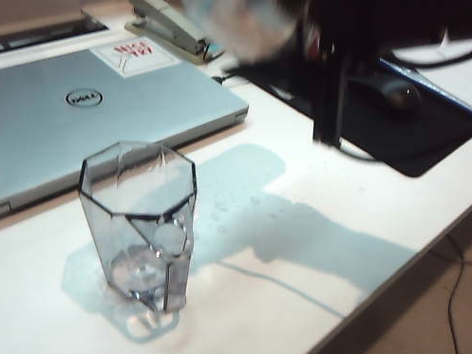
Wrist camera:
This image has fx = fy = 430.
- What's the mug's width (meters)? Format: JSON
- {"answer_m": 0.069}
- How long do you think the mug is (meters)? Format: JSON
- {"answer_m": 0.119}
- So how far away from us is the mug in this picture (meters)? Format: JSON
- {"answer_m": 0.263}
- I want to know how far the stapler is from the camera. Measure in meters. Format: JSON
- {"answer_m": 0.632}
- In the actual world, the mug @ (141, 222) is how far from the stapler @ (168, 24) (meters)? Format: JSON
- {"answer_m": 0.473}
